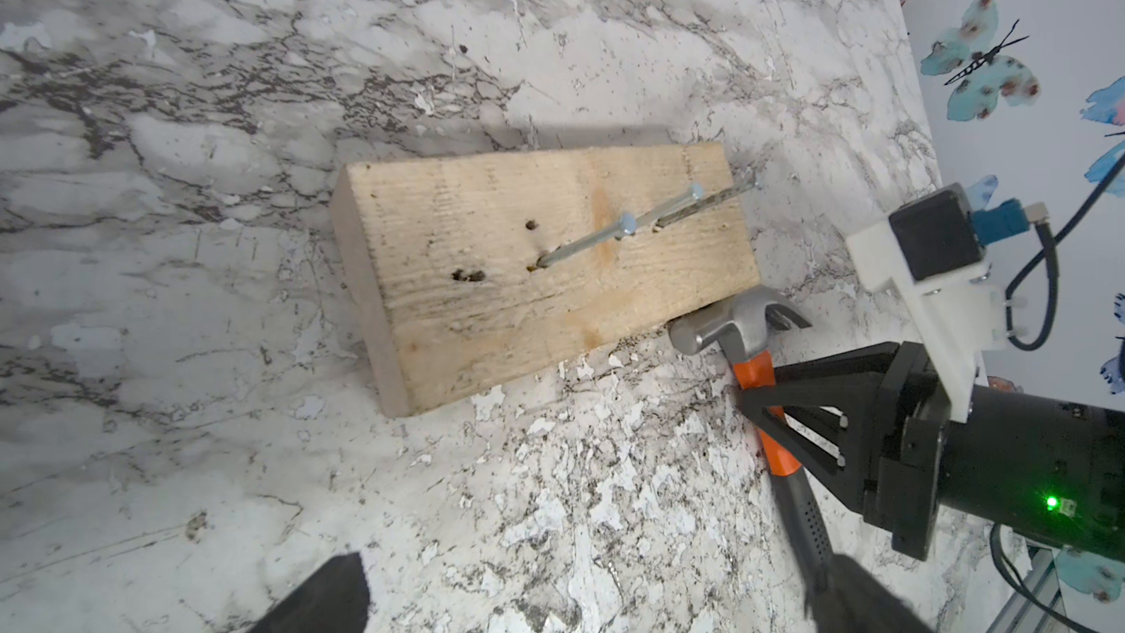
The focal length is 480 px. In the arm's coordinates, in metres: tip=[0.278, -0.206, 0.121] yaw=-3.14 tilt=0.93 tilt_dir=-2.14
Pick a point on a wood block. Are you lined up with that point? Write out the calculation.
Wood block: at (541, 280)
Going straight down, the gripper lands at: (412, 514)
Error right in the picture ≈ 0.029 m
Error up in the picture ≈ 0.082 m
Picture right, in the arm's axes = (cos(yaw), sin(yaw)) = (cos(-3.14), sin(-3.14)) = (-1.000, -0.002)
Picture up, in the arm's axes = (-sin(yaw), cos(yaw)) = (0.002, -1.000)
Move = error right × picture right + error up × picture up = 0.029 × (-1.000, -0.002) + 0.082 × (0.002, -1.000) = (-0.029, -0.082) m
New position = tip + move = (0.278, -0.206) + (-0.029, -0.082) = (0.249, -0.288) m
Distance to move = √((-0.029)² + (-0.082)²) = 0.087 m
Lined up (within 0.02 m)? 0.087 ≥ 0.02, so no
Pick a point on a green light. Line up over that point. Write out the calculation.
Green light: at (1051, 503)
Going straight down, the gripper lands at: (412, 514)
Error right in the picture ≈ 0.195 m
Error up in the picture ≈ 0.004 m
Picture right, in the arm's axes = (cos(yaw), sin(yaw)) = (cos(-3.14), sin(-3.14)) = (-1.000, -0.002)
Picture up, in the arm's axes = (-sin(yaw), cos(yaw)) = (0.002, -1.000)
Move = error right × picture right + error up × picture up = 0.195 × (-1.000, -0.002) + 0.004 × (0.002, -1.000) = (-0.195, -0.004) m
New position = tip + move = (0.278, -0.206) + (-0.195, -0.004) = (0.083, -0.210) m
Distance to move = √((-0.195)² + (-0.004)²) = 0.195 m
Lined up already (within 0.02 m)? 0.195 ≥ 0.02, so no
